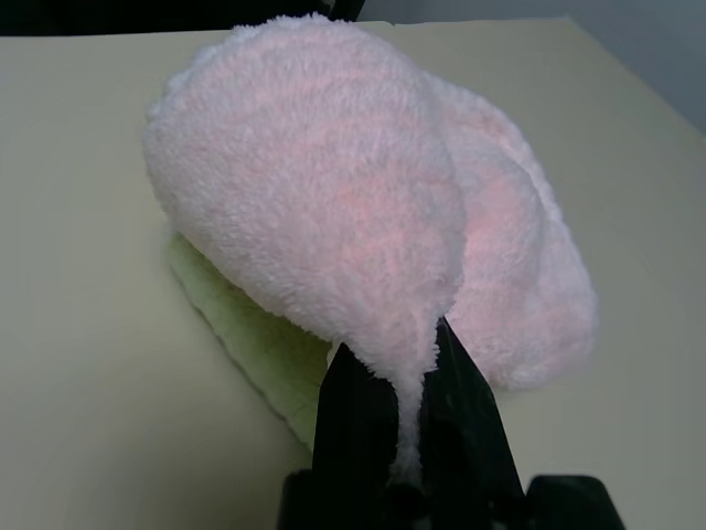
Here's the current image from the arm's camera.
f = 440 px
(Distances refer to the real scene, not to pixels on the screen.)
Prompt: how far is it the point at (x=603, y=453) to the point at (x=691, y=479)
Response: Around 67 mm.

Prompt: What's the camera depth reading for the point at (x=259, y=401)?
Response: Estimated at 166 mm.

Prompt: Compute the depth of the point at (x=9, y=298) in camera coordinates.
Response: Somewhere near 150 mm.

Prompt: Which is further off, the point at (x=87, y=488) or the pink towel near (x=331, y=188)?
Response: Probably the point at (x=87, y=488).

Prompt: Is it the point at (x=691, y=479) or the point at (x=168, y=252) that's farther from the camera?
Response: The point at (x=691, y=479) sits farther back.

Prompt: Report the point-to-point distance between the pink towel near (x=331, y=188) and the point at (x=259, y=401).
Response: I get 101 mm.

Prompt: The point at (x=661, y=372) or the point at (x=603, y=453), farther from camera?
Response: The point at (x=661, y=372) is more distant.

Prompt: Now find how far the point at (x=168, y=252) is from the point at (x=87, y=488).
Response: Just about 84 mm.

